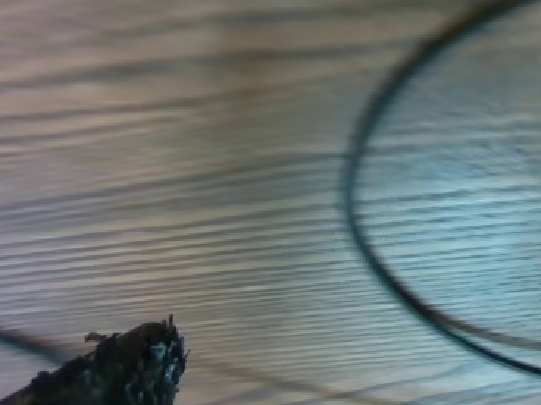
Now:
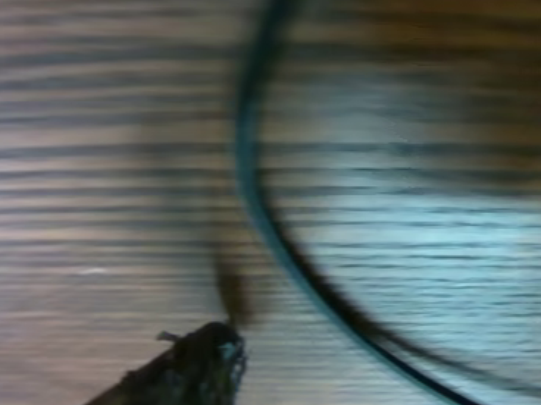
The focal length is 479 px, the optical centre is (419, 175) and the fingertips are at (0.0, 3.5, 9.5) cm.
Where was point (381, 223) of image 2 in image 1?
[425, 240]
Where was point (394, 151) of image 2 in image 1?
[429, 198]
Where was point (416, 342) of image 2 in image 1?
[454, 316]
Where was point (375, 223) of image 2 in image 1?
[422, 241]
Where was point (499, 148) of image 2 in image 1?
[489, 190]
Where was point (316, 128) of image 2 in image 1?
[386, 189]
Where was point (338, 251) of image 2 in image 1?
[402, 260]
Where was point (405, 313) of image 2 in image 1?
[444, 296]
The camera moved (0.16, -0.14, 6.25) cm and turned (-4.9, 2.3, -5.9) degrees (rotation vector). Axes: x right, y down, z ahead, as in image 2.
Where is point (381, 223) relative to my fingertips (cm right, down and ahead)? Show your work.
Match in image 1: (425, 240)
Lens distortion: small
Without the rotation = (425, 240) rotated by (4.9, -2.3, 5.9) degrees = (401, 198)
Shift in y = 198 - 223 = -25 px
Pixels from centre = 198 - 175 = 23 px
Depth = (focal length × move down - pixels from centre × move ahead) / shift = (479 × (-0.14) - 23 × 6.25) / (-25) = (-67.06 - 143.75) / (-25) = -210.81 / (-25) = 8.4 cm
Right of the camera = (x - centre x) × depth / focal length = (381 - 419) × 8.4 / 479 = -0.7 cm
Down from the camera = (y - centre y) × depth / focal length = (223 - 175) × 8.4 / 479 = 0.8 cm
Offset = (right, down, depth) - fingertips = (-0.7, 0.8, 8.4) - (0.0, 3.5, 9.5) = (-0.7, -2.7, -1.1) cm
Would closing now pinch that exact spot? no
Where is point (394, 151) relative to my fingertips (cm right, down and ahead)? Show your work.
Match in image 1: (429, 198)
Lens distortion: small, but the parallax is too slight for a reliable depth
Estimated depth ≈ 7.7 cm
Right of the camera = (x - centre x) × depth / focal length = (394 - 419) × 7.7 / 479 = -0.4 cm
Down from the camera = (y - centre y) × depth / focal length = (151 - 175) × 7.7 / 479 = -0.4 cm
Offset = (right, down, depth) - fingertips = (-0.4, -0.4, 7.7) - (0.0, 3.5, 9.5) = (-0.4, -3.9, -1.8) cm
Would closing now pinch that exact spot? no
